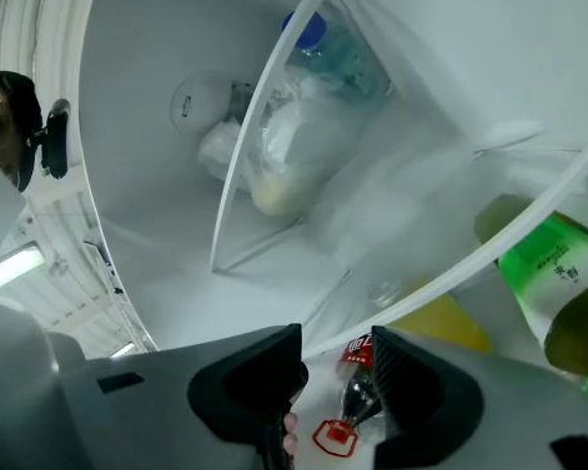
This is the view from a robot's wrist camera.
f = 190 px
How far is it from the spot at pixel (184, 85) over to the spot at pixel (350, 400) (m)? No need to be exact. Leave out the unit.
0.54
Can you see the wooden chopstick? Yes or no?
no
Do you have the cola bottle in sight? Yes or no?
yes
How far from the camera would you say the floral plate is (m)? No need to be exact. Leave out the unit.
can't see any floral plate
